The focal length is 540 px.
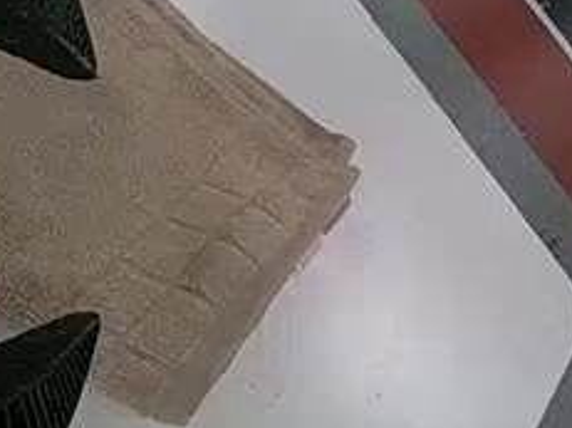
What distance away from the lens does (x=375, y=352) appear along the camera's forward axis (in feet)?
1.03

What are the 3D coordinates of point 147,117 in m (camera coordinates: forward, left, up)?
(0.290, 0.074, 0.052)

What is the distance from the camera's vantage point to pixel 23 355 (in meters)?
0.15

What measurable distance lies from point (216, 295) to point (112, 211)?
66mm

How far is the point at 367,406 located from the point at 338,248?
92mm

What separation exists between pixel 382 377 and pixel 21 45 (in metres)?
0.25

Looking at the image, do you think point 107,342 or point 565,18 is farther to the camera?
point 565,18

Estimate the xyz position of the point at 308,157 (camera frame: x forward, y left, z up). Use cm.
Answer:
(32.3, -1.4, 3.4)

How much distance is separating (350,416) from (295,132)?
0.17 m

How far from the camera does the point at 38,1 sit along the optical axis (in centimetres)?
13.8

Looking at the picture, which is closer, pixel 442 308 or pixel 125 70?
pixel 125 70

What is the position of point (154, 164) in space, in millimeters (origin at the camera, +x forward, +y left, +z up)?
(282, 68, 26)

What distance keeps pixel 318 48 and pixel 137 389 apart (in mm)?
270

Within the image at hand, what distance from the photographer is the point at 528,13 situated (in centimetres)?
257.3

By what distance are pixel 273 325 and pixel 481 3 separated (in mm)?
2467

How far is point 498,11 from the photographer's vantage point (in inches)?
95.10

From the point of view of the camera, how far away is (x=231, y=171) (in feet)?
0.98

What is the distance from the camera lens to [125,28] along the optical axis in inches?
11.91

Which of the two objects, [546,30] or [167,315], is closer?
[167,315]

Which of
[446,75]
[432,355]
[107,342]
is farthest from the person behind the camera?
[446,75]

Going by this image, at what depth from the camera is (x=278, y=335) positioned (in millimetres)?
289

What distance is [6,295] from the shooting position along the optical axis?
0.757 feet

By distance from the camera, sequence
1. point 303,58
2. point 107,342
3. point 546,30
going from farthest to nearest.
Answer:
1. point 546,30
2. point 303,58
3. point 107,342
